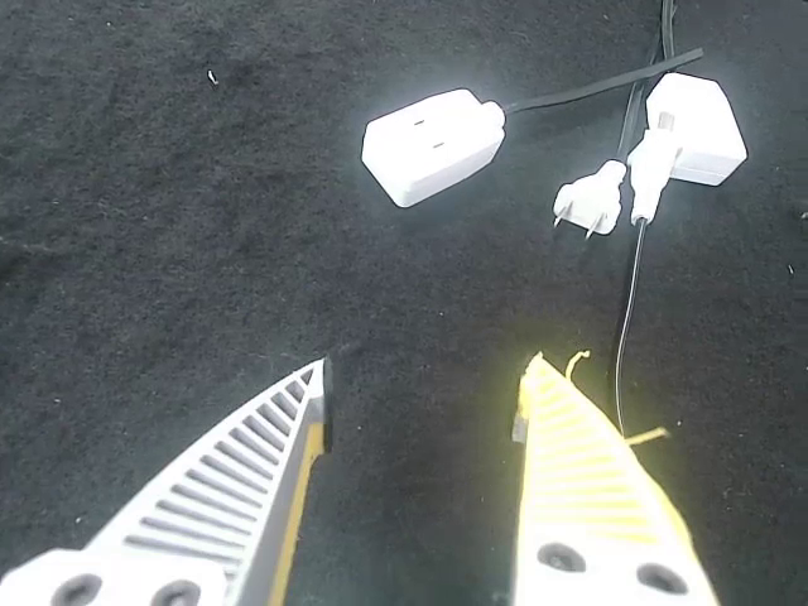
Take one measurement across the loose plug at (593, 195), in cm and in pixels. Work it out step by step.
Physical size ≈ 2.4 cm
Edges: (563, 185), (621, 205)
Size in the image = √((621 − 563)² + (205 − 185)²) = 61 px
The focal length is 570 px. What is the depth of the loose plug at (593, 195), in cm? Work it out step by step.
Distance from the camera = focal length × physical size / size in the image = 570 × 2.4 / 61 = 22.4 cm
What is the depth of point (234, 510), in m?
0.085
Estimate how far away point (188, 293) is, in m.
0.187
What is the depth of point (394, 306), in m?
0.199
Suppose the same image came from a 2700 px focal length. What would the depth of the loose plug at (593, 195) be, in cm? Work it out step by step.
Distance from the camera = focal length × physical size / size in the image = 2700 × 2.4 / 61 = 106.2 cm
